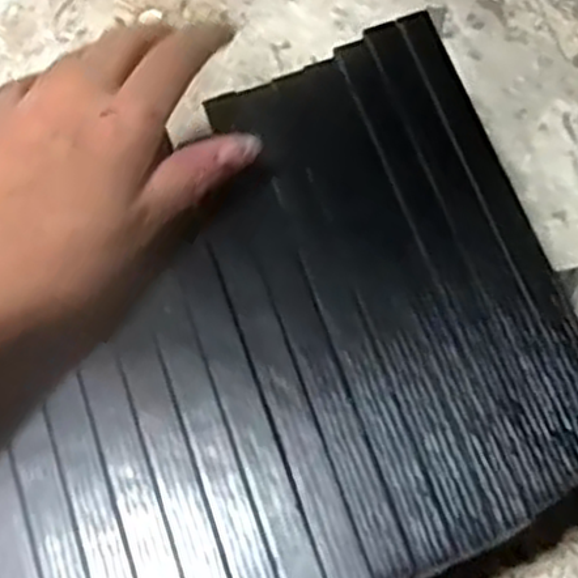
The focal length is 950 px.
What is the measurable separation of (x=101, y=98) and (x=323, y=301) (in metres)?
0.113

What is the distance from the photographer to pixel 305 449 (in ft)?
1.155

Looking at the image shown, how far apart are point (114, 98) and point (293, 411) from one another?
0.133m

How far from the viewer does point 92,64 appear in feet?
1.183

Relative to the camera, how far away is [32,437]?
35.8 cm

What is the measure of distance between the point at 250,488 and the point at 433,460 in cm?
6.7

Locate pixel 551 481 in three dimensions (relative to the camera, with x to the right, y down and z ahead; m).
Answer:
(0.095, 0.070, 0.344)

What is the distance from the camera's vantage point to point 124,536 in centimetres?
34.7

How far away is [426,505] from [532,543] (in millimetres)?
103

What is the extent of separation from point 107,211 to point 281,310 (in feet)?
0.259

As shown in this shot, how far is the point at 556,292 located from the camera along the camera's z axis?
1.208ft

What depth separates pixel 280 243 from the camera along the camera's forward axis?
0.380 meters

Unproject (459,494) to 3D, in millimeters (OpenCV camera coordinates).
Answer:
(62, 74, 346)

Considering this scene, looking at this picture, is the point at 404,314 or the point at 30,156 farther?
the point at 404,314

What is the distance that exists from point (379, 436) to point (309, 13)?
0.900ft

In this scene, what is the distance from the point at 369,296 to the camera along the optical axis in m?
0.370

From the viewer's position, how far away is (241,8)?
0.531 m

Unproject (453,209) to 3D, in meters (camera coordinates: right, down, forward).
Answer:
(0.066, -0.032, 0.380)

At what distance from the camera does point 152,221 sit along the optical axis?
35.0 cm
